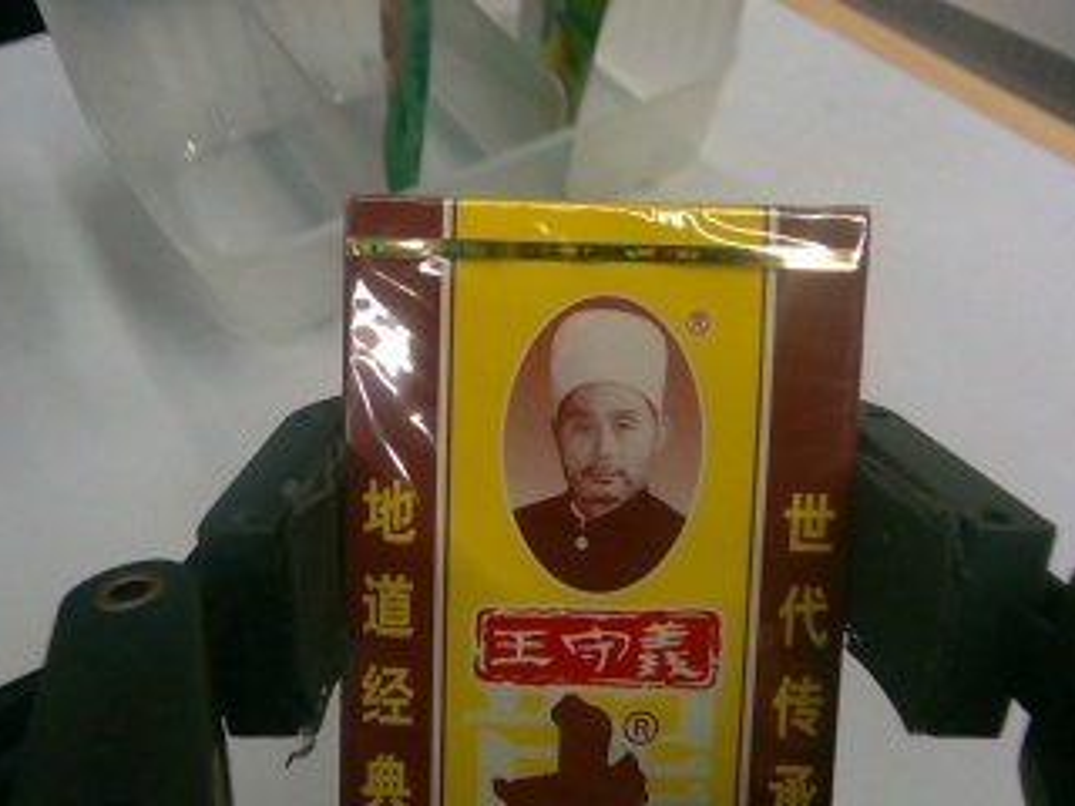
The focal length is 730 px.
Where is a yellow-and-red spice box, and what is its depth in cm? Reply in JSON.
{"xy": [606, 344], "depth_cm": 7.9}
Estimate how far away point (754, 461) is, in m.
0.08
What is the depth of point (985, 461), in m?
0.24
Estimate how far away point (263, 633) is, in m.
0.07
